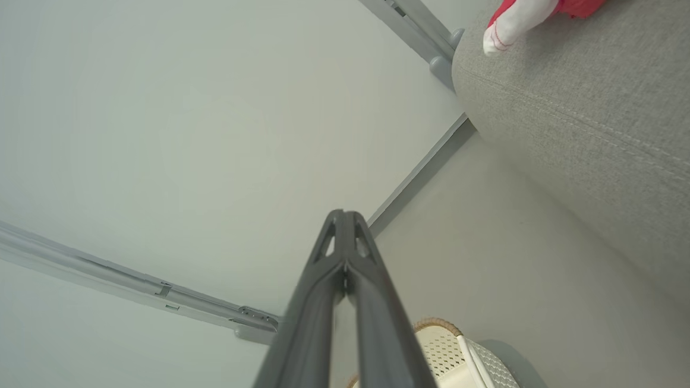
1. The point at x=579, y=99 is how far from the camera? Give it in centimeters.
That's 22.1 centimeters.
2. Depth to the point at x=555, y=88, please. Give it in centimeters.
The depth is 24.3 centimeters.
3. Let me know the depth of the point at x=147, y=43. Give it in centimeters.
Around 56.3 centimeters.
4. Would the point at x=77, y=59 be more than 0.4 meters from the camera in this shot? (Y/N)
Y
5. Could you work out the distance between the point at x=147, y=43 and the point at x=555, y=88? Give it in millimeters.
My estimate is 691 millimeters.
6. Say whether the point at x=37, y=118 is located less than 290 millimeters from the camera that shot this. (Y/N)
N
